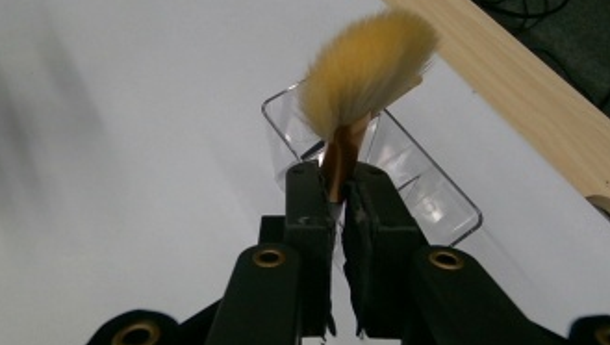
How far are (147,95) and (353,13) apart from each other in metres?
0.216

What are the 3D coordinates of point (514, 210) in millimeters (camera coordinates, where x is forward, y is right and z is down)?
(318, 163, 29)

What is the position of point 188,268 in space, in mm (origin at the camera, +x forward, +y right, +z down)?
(298, -87, 71)

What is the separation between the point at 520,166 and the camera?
334 millimetres

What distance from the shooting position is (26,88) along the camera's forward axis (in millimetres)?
367

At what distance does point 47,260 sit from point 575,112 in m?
0.478

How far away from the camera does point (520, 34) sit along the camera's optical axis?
1372mm

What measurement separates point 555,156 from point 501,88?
8.2cm

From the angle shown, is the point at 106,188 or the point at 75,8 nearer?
the point at 106,188

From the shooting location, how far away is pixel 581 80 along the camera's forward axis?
129.3cm

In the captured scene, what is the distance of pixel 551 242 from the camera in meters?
0.307

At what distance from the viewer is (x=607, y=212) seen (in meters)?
0.343

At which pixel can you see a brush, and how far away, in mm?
(368, 67), 90 mm

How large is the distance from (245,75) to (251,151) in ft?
0.265

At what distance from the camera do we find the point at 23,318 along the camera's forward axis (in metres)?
0.284

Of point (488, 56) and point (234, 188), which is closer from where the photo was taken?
point (234, 188)

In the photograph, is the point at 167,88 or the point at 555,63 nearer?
the point at 167,88

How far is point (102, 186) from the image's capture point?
1.071 feet
